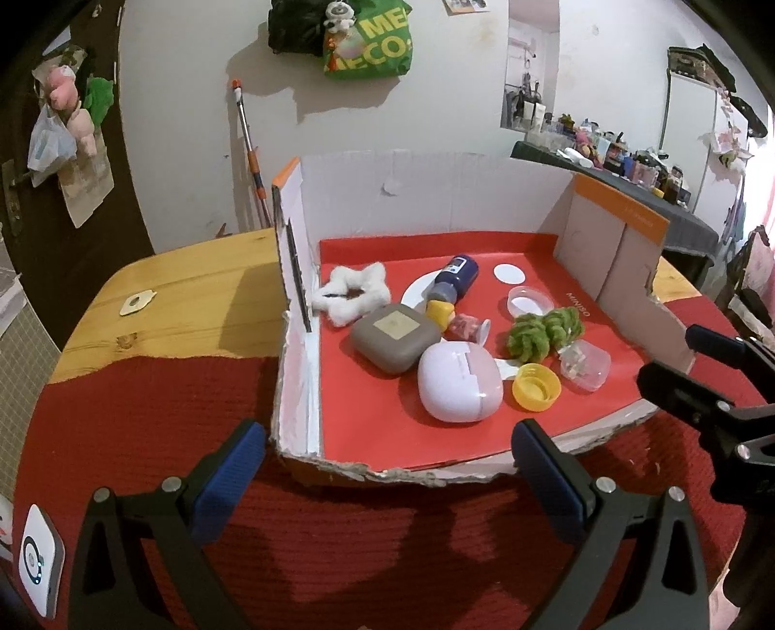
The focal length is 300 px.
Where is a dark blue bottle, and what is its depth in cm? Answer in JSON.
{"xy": [453, 281], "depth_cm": 22.0}
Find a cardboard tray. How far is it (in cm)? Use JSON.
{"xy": [359, 193], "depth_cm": 23.2}
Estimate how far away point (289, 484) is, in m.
0.13
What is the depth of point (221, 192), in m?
1.06
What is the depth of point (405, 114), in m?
0.98
